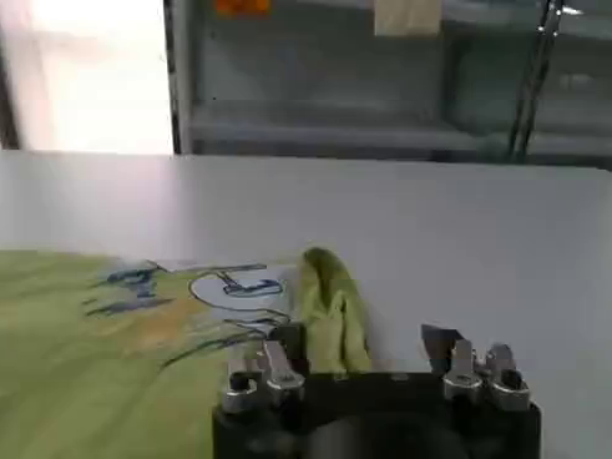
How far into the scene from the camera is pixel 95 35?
5.058 feet

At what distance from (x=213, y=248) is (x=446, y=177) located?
39.4cm

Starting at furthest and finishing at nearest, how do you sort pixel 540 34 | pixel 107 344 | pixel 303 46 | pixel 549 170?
pixel 303 46, pixel 540 34, pixel 549 170, pixel 107 344

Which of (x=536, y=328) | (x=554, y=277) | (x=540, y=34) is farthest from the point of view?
(x=540, y=34)

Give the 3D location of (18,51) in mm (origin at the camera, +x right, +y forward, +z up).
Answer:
(-1020, 1548, 631)

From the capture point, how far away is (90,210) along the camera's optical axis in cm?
42.0

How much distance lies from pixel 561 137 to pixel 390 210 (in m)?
1.302

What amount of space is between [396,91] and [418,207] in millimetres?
1193

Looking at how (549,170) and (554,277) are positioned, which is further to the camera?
(549,170)

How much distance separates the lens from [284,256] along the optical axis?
0.351 meters

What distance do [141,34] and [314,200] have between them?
55.03 inches

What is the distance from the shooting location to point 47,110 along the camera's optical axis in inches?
64.23

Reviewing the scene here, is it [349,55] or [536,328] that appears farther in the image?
[349,55]

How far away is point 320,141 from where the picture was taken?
3.843ft

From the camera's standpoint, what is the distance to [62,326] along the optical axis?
0.815 feet

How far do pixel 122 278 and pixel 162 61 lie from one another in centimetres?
149.3

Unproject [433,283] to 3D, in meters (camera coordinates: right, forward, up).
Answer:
(0.101, 0.320, -0.043)

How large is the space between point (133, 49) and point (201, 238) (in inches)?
57.82

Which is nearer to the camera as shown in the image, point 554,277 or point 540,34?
point 554,277

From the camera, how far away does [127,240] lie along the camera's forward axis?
36.4 centimetres

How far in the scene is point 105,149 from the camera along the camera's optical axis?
5.582ft

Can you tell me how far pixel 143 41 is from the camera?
155.7cm

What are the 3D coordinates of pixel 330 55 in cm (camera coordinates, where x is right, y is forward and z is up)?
(9.1, 145.6, 61.4)
